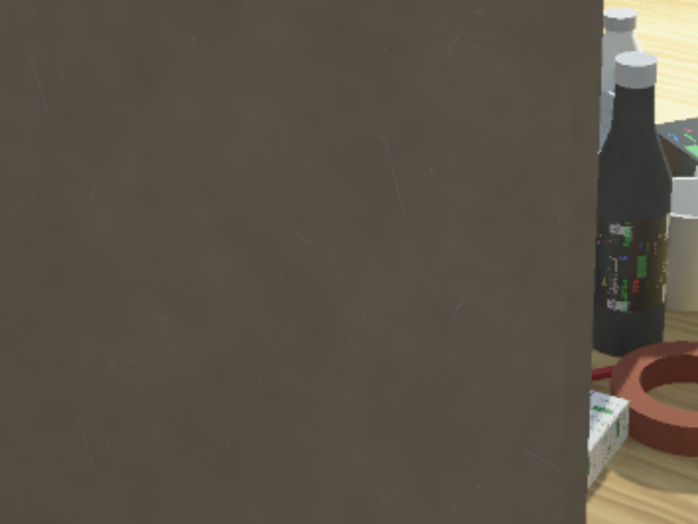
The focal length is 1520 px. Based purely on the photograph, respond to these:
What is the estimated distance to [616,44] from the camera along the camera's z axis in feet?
4.466

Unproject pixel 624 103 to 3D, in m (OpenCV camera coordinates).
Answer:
(0.197, -0.114, 1.096)

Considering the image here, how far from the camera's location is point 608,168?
111.6 centimetres

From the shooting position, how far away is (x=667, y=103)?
1.626 m

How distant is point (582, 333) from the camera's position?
0.554 metres

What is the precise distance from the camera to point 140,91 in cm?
62.9

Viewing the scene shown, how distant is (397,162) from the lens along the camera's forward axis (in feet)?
1.832

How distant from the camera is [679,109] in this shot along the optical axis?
5.282 ft

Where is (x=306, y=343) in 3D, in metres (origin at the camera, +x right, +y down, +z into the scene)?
(-0.017, 0.034, 0.628)

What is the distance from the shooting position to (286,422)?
0.655 meters

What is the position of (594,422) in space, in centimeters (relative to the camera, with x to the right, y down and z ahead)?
(16.6, 10.8, 104.2)

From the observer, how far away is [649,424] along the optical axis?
105.9 centimetres
